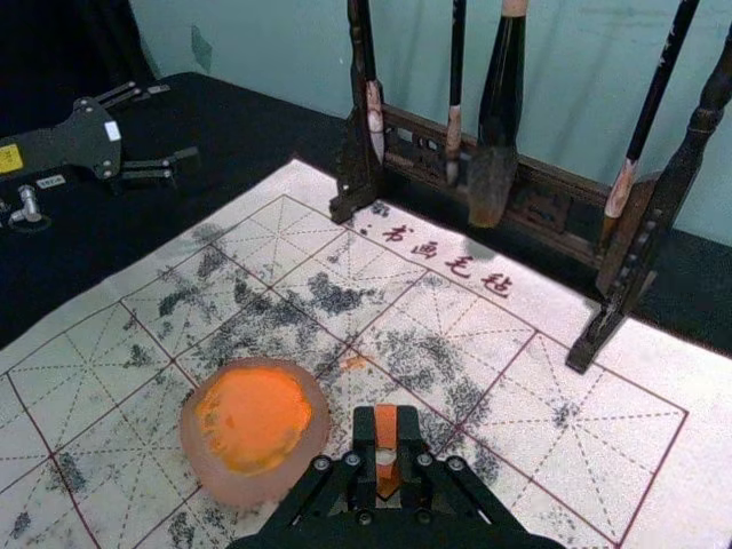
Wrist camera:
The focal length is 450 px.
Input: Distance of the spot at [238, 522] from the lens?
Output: ~26.3cm.
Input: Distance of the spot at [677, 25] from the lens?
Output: ~18.9cm.
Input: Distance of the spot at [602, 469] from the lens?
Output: ~25.7cm.
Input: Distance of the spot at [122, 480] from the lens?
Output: ~28.8cm.
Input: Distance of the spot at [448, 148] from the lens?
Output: ~32.7cm.
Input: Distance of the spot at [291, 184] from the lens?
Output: ~50.1cm.
